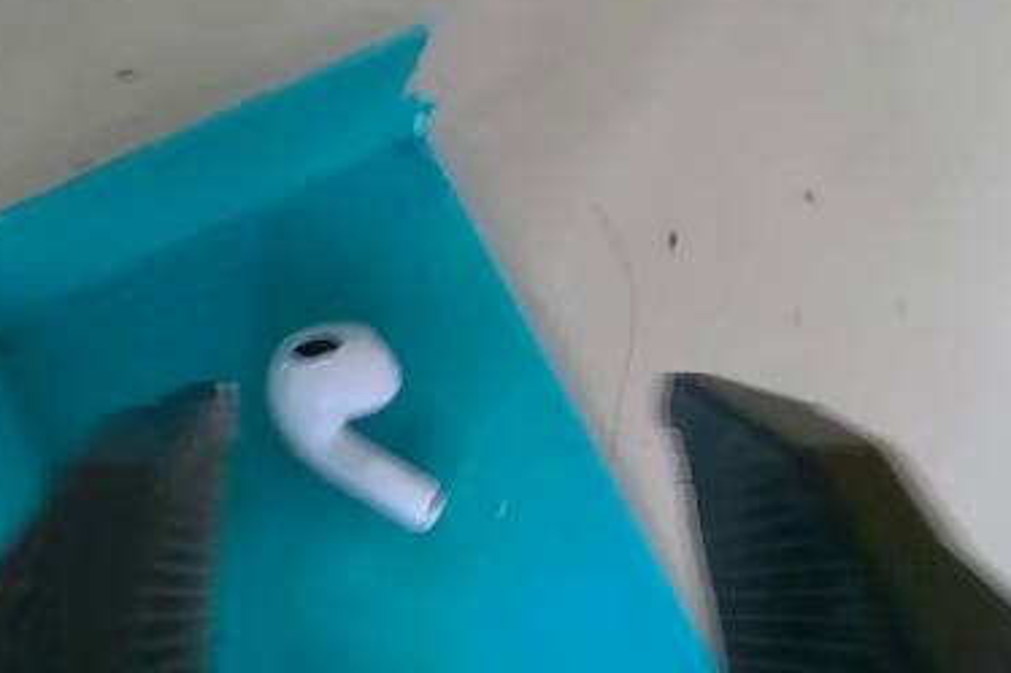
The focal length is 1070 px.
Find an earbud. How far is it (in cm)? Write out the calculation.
Location: (333, 374)
Edges: (313, 327), (377, 507)
Apparent size = sqrt((377 - 313)^2 + (507 - 327)^2) = 191 px
Actual size: about 2.7 cm
Depth = focal length * actual size / apparent size = 1070 * 2.7 / 191 = 15.1 cm
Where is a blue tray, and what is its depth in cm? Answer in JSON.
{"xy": [536, 568], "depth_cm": 15.8}
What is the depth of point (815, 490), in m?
0.075
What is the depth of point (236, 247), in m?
0.162
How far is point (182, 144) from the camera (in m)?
0.141
